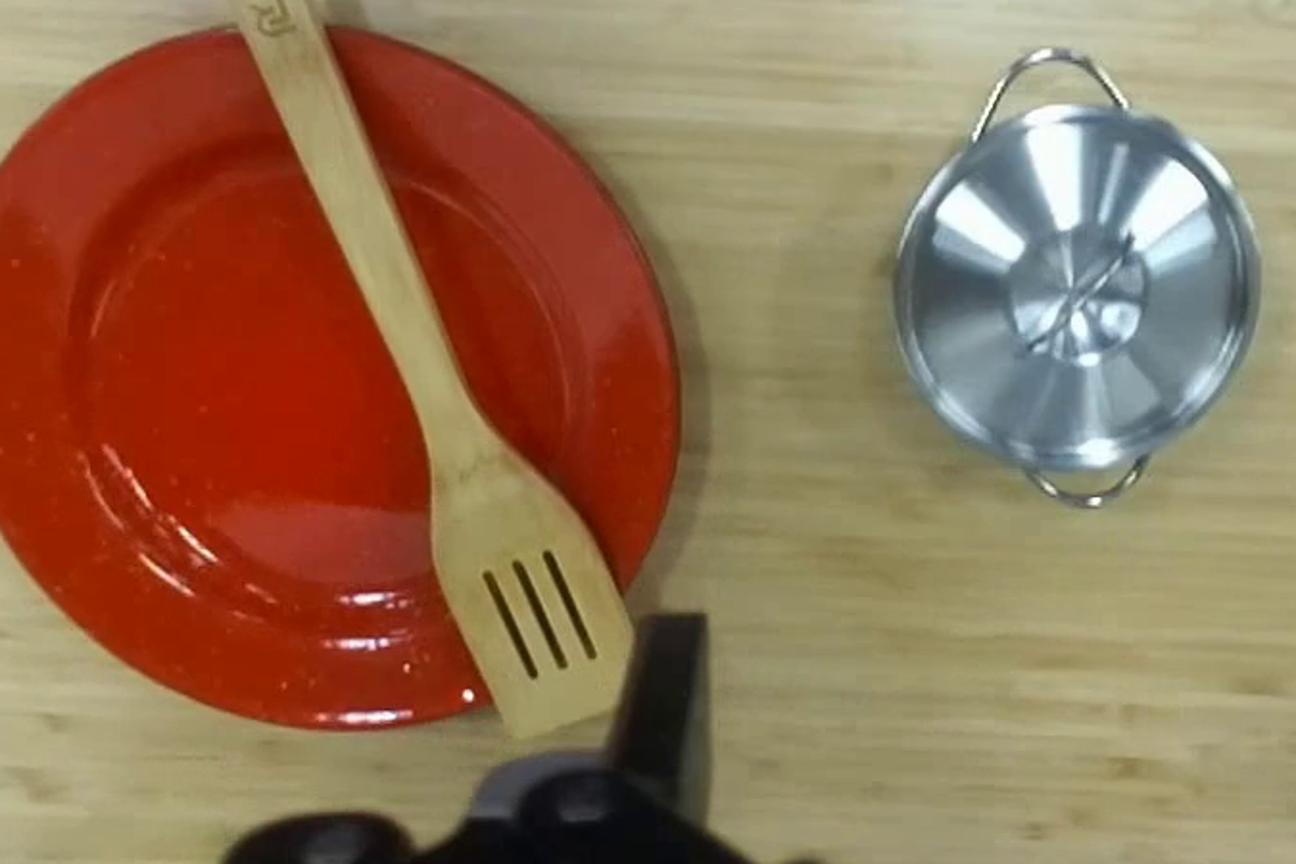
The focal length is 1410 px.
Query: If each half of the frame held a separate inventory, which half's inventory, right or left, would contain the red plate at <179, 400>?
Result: Left.
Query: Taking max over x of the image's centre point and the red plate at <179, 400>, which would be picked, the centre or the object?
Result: The centre.
